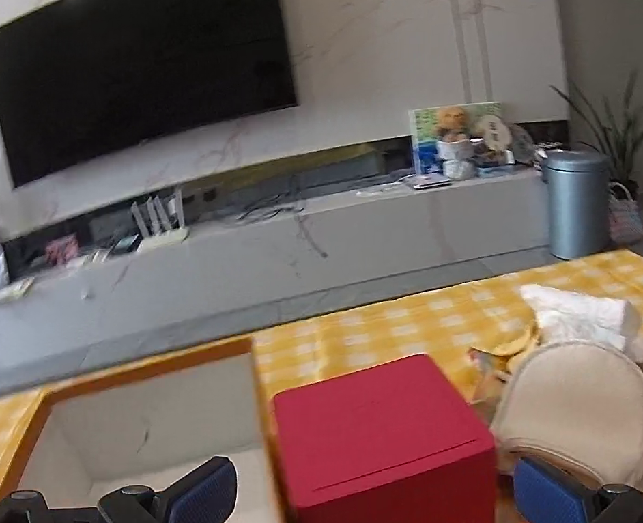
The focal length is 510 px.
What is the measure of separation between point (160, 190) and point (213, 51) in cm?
58.5

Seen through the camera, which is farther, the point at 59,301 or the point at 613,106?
the point at 613,106

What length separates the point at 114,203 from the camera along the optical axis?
196.8 centimetres

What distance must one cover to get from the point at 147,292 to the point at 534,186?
1528 mm

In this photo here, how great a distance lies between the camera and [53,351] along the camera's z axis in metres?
1.85

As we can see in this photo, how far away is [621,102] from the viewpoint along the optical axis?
2069mm

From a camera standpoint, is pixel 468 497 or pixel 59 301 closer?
pixel 468 497

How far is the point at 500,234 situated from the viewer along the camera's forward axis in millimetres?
1905

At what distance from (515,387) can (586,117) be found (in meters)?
2.13

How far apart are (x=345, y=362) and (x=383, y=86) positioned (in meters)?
1.61

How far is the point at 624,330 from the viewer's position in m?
0.36

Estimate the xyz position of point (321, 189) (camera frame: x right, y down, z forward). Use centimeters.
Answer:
(-0.1, -29.0, 204.4)

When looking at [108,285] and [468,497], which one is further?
[108,285]

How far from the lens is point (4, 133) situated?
1.72m

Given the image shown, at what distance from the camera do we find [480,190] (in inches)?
72.80

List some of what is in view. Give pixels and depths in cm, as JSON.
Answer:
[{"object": "orange box", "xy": [147, 425], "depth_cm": 44.5}, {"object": "red cube", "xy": [383, 472], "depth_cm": 25.0}]

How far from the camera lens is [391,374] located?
0.34 m

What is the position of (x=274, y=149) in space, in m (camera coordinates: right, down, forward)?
(-0.187, -0.445, 1.983)
